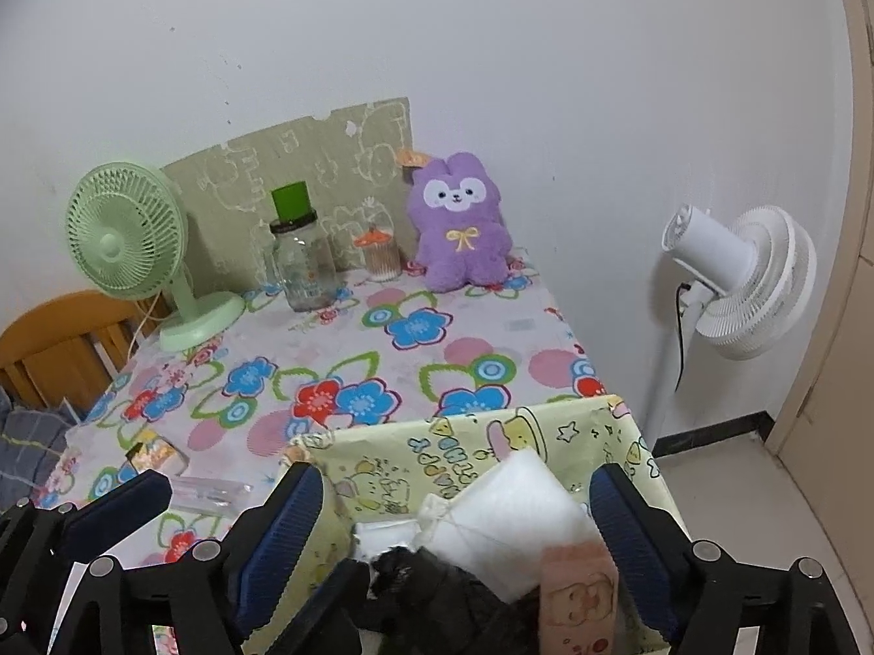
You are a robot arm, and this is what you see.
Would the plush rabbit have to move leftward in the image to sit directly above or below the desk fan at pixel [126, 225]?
Yes
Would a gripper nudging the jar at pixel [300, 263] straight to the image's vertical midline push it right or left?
Right
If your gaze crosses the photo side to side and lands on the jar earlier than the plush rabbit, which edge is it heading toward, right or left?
Right
